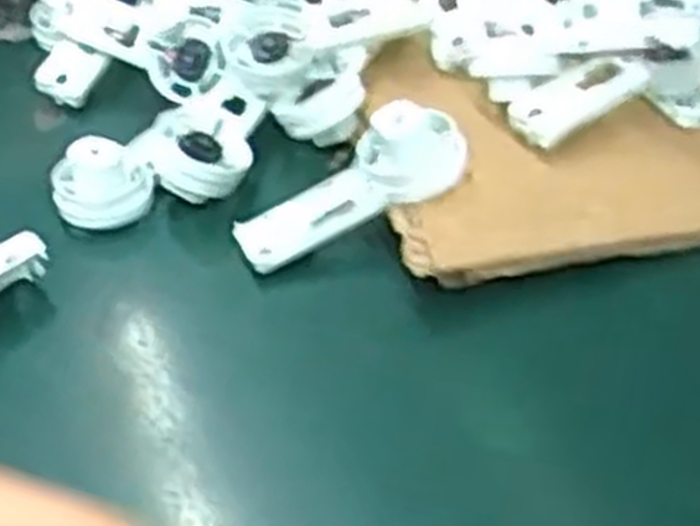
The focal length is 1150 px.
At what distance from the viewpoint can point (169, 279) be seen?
451mm

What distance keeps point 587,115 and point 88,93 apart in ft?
0.781

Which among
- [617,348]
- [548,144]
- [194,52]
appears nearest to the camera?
[617,348]

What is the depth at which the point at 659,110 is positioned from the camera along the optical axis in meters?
0.483

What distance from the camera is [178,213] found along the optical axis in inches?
18.90

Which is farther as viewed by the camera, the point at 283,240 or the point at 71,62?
the point at 71,62

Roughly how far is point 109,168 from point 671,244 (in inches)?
8.77

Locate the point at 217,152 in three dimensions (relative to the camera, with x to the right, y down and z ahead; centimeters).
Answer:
(-5.6, -4.7, 48.2)

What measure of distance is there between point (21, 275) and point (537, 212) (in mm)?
201

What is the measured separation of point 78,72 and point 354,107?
0.491 feet

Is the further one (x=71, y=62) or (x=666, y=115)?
(x=71, y=62)

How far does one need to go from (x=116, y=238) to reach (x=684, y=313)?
22.1 centimetres

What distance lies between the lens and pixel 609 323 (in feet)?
1.385

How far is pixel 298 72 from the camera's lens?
1.671 feet

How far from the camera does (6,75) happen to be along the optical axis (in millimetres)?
591

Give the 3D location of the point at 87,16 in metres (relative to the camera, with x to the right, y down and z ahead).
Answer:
(-0.128, -0.121, 0.555)

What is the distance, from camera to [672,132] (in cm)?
47.9

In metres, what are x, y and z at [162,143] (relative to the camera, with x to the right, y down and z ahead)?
(-0.078, -0.050, 0.476)

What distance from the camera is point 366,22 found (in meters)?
0.515

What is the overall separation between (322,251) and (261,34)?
12.8 cm

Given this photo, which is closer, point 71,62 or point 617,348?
point 617,348

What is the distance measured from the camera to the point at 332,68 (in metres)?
0.507

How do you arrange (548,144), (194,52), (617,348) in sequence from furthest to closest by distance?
(194,52) → (548,144) → (617,348)
